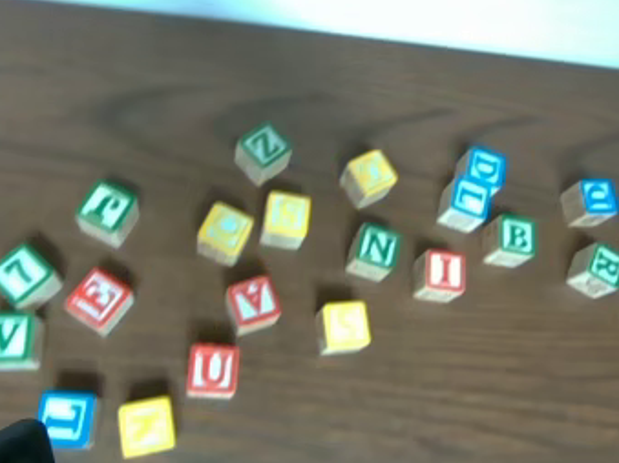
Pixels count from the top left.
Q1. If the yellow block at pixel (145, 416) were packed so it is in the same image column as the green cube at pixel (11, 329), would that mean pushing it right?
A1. No.

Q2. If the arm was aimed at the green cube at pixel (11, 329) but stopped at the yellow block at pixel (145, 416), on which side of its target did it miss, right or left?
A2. Right.

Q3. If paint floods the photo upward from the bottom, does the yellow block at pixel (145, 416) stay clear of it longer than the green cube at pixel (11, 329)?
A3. No.

